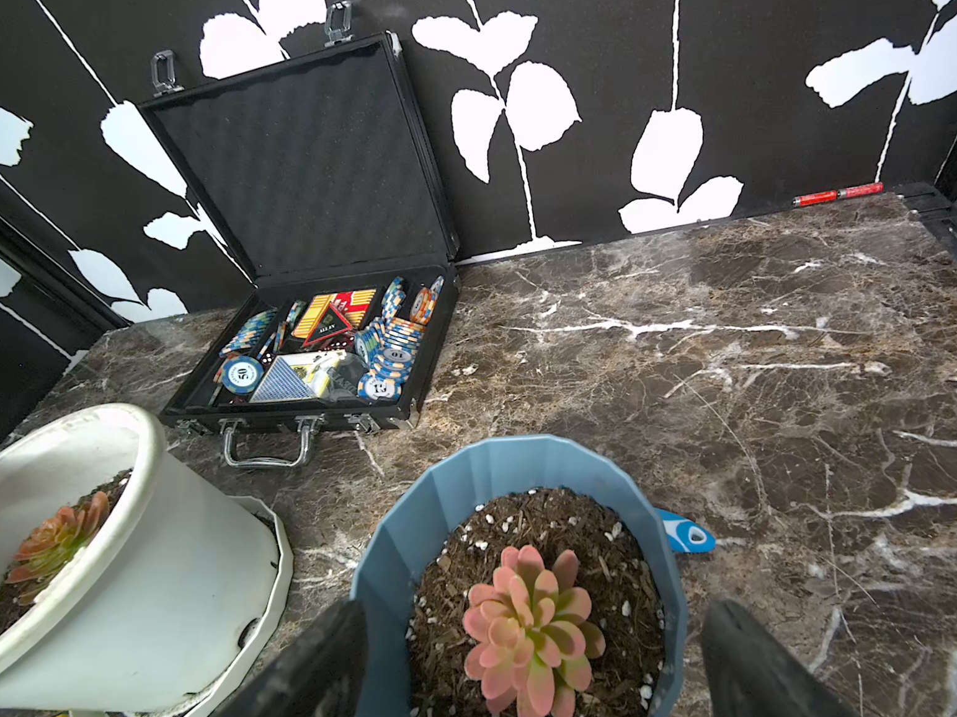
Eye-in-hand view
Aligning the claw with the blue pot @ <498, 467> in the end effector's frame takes 17 mm left and 50 mm down.
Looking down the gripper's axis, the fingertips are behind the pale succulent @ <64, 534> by 118 mm.
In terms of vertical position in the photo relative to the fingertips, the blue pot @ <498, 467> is further up.
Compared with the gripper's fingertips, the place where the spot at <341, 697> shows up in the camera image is lower.
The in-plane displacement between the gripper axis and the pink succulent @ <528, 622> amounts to 1 mm left and 74 mm down.
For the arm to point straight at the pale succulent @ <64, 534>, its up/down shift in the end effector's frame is 100 mm down.
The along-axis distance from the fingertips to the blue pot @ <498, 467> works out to 115 mm.
